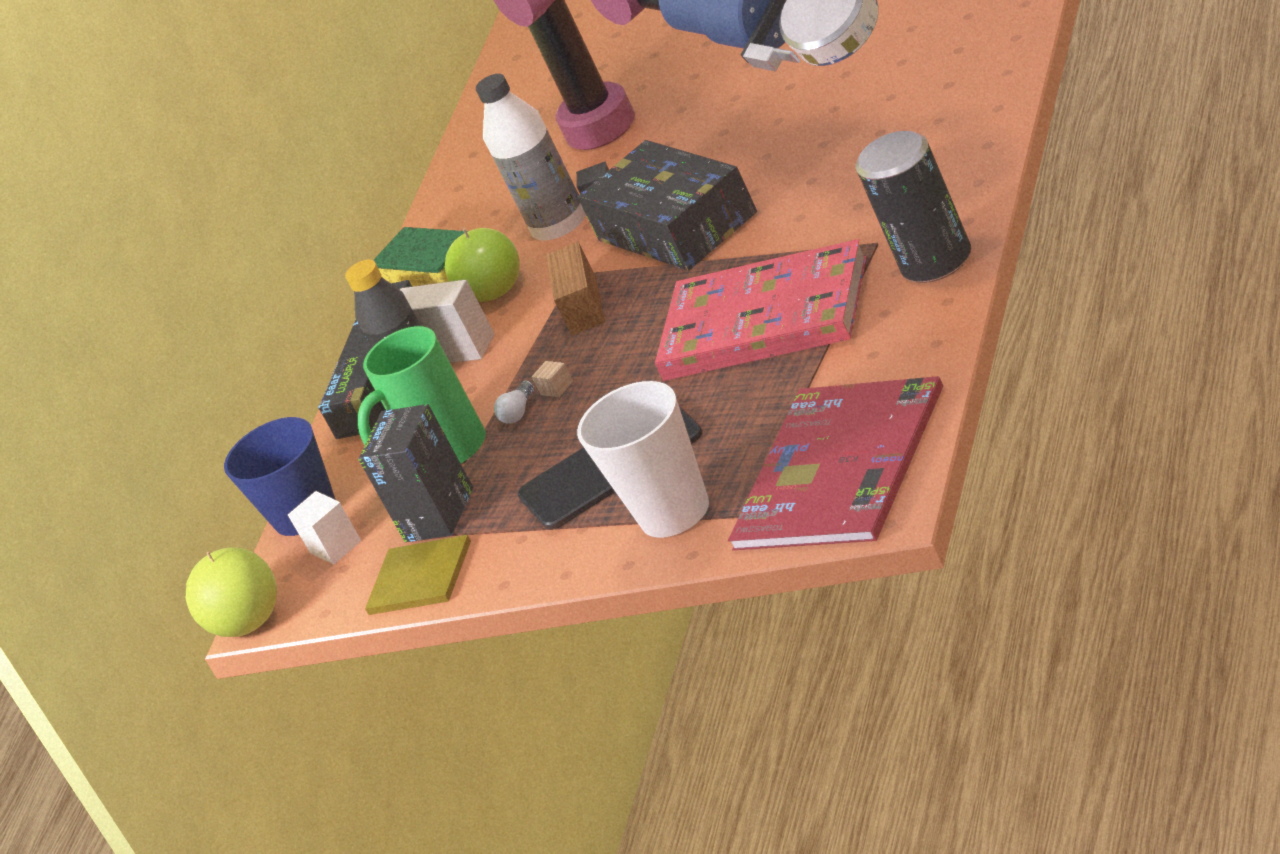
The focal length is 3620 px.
In this picture, how far from the camera is the box at x=416, y=473? Answer in centimetres. Tell me briefly.
Answer: Estimated at 308 centimeters.
How far from the camera would you say the can at x=913, y=206 is? Answer in centimetres. Tell me briefly.
Answer: Its depth is about 310 centimeters.
Which is more close to camera, the point at x=950, y=577 or the point at x=961, y=256? Tell me briefly.
Answer: The closer one is the point at x=961, y=256.
Distance of the point at x=405, y=415 from the lens? Answer in centimetres. Tell me briefly.
Answer: Somewhere near 312 centimeters.
How long would a straight line from the point at x=950, y=577 to the box at x=416, y=473 be? Answer in centimetres. Tell me briefly.
Answer: My estimate is 143 centimeters.
